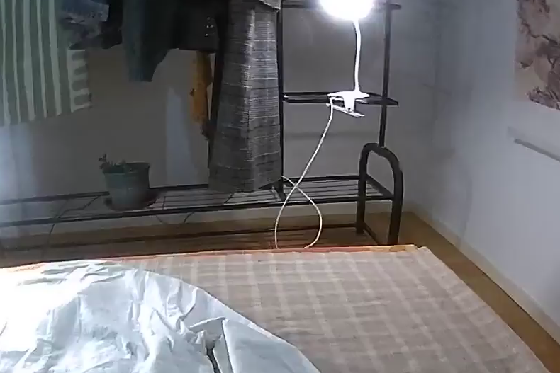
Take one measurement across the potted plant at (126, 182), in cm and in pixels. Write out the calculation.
Real size ≈ 15.3 cm
Edges: (124, 161), (129, 210)
Size in the image = sqrt((129 - 124)^2 + (210 - 161)^2) = 49 px
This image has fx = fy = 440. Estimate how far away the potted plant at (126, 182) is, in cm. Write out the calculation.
Distance = focal length * real size / size in the image = 440 * 15.3 / 49 = 137.4 cm
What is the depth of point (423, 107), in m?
1.709
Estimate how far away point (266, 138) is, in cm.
117.2
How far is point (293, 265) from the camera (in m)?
0.776
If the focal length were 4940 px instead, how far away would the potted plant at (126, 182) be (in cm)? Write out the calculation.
Distance = focal length * real size / size in the image = 4940 * 15.3 / 49 = 1542.5 cm
